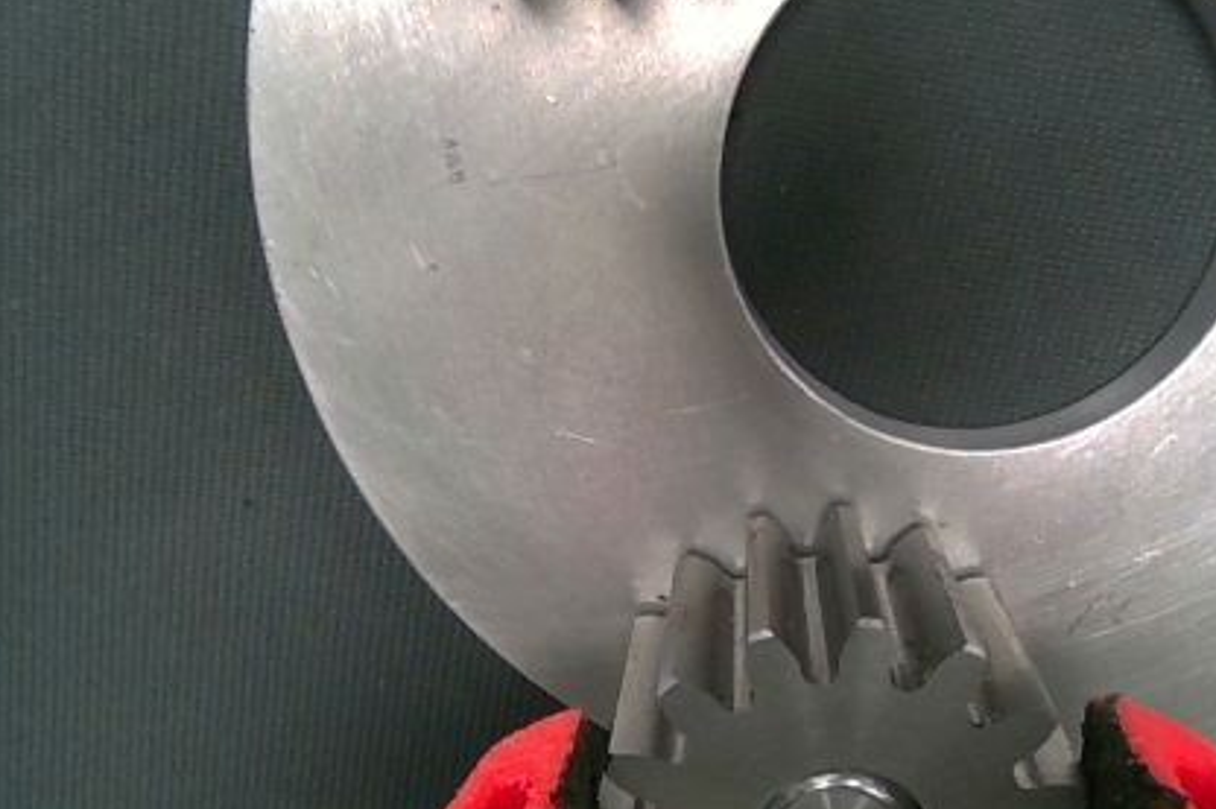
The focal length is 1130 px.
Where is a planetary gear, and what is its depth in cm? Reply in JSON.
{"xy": [840, 792], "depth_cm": 9.2}
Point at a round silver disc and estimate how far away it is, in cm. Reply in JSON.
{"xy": [553, 392], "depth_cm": 11.0}
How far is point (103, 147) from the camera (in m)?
0.11
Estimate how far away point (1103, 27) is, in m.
0.10
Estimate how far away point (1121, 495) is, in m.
0.11
